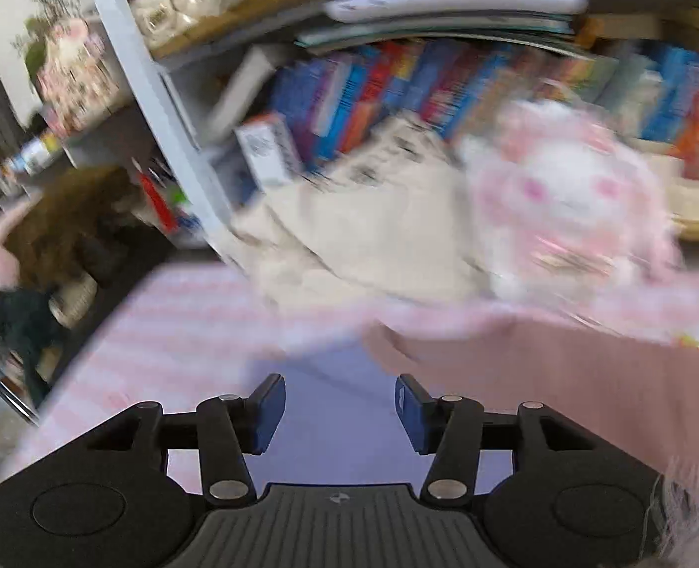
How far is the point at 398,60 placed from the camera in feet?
1.181

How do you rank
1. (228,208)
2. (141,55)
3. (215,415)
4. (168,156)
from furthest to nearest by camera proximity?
(228,208) > (168,156) > (141,55) > (215,415)

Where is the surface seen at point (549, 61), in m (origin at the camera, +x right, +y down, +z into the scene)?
(0.217, -0.241, 0.306)

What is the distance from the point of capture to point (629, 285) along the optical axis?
282mm

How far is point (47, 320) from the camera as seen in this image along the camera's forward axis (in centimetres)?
49.0

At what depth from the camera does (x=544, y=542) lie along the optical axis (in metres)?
0.039

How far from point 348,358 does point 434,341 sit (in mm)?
78

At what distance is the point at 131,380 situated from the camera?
15.63 inches

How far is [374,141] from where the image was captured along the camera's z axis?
0.415m

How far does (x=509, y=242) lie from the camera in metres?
0.307

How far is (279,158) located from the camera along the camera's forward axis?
1.376ft

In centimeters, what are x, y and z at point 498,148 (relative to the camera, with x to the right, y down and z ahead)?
(12.8, -11.6, 28.6)

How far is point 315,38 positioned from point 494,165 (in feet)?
0.781

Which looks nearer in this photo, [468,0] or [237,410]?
[237,410]

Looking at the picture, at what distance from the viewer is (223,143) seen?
47.8 cm

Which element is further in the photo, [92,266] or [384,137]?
[92,266]

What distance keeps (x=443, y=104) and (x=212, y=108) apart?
329 mm

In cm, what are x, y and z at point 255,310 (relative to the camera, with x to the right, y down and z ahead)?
(-11.2, 3.1, 43.5)

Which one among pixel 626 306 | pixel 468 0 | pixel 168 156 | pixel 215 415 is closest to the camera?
pixel 215 415

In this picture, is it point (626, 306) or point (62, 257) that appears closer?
point (626, 306)

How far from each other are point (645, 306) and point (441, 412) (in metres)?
0.318

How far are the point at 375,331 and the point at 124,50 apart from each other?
17.97 inches

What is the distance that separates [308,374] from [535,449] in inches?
10.75
